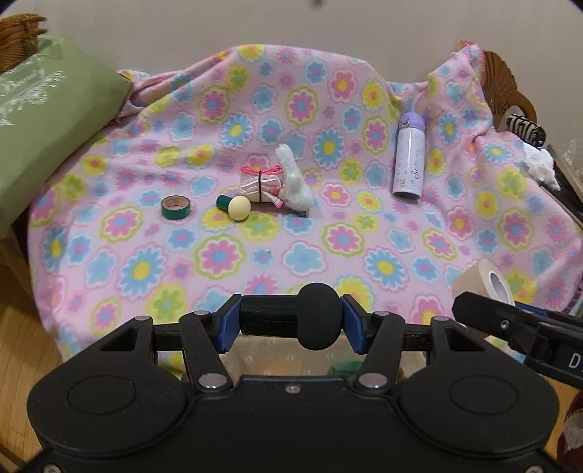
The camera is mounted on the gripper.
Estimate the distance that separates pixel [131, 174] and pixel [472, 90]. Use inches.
28.3 inches
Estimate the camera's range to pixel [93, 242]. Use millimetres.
318 millimetres
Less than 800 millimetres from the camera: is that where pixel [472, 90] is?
yes
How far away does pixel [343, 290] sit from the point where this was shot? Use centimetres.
32.9 centimetres
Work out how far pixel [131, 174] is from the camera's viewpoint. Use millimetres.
420 millimetres
